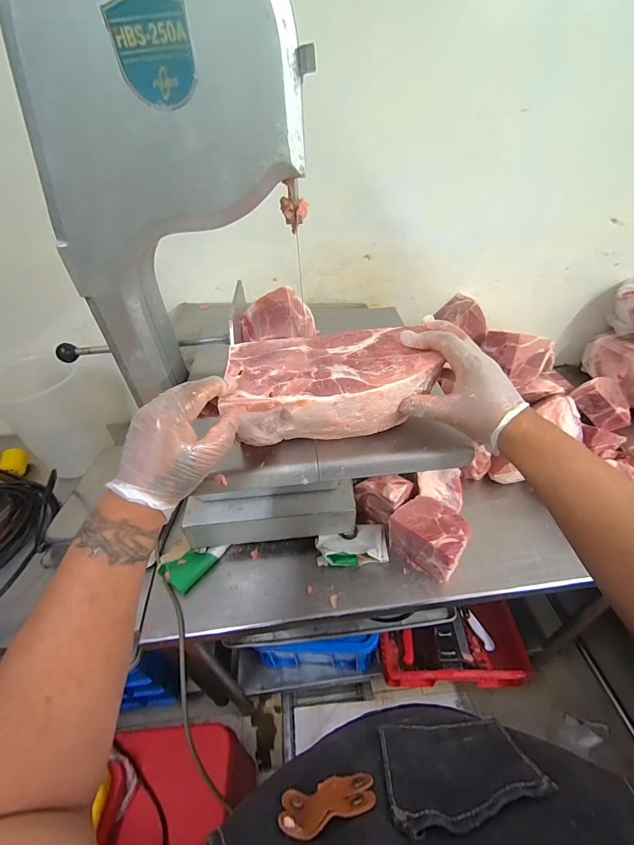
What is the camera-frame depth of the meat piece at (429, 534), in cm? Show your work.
Edge pixels: (390, 516), (461, 556)
Actual size across the line of sight ≈ 15.9 cm
Size in pixels = sqrt((461 - 390)^2 + (556 - 516)^2) = 81 px
Focal length ≈ 360 px
Distance = focal length * actual size / size in pixels = 360 * 15.9 / 81 = 70.7 cm
